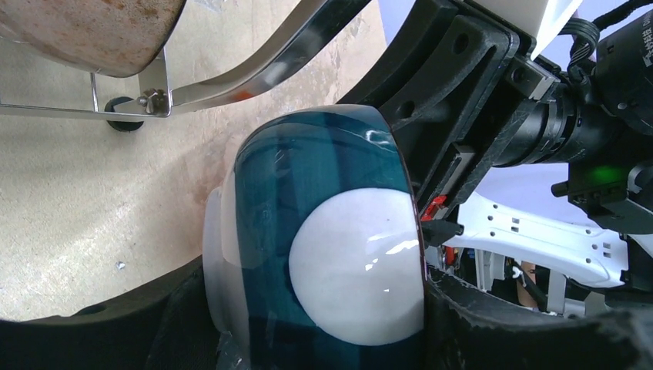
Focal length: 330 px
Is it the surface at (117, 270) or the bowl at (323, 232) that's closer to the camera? bowl at (323, 232)
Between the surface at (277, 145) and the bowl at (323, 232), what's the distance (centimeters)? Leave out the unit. 2.9
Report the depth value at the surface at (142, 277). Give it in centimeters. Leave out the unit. 24.3
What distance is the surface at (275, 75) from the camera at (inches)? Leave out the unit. 5.9
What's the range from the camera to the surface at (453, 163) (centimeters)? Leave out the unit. 15.6
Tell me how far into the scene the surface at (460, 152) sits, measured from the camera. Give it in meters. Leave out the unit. 0.151
